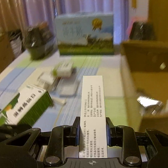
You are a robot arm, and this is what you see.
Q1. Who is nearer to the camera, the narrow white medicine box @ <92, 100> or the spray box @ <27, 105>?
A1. The narrow white medicine box is nearer the lens.

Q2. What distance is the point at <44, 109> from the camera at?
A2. The camera is 21.7 cm from the point at <44, 109>.

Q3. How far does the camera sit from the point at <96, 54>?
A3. Somewhere near 64.5 cm.

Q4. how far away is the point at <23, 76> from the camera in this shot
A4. 57.6 cm, roughly.

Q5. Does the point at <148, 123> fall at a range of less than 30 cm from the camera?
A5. Yes

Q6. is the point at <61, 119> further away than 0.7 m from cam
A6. No

